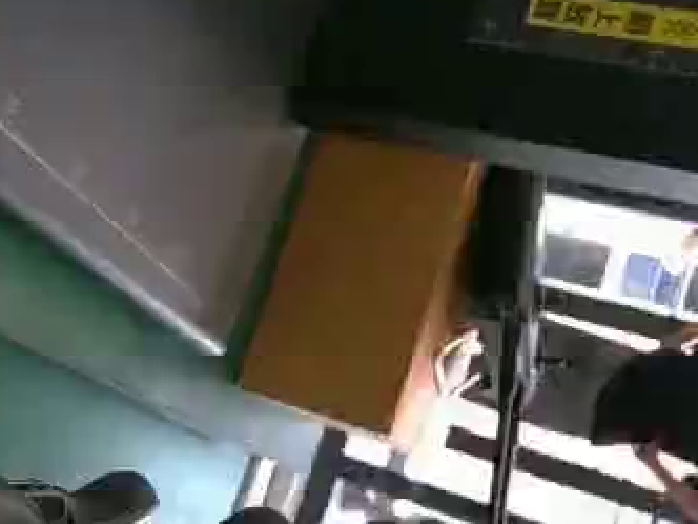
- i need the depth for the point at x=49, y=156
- 34.2 centimetres
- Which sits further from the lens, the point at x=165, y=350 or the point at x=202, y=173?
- The point at x=165, y=350
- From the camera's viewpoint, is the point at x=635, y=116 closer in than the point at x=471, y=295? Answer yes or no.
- Yes
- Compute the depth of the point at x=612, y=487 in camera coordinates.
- 310.7 centimetres
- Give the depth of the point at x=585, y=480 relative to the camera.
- 313.7 centimetres
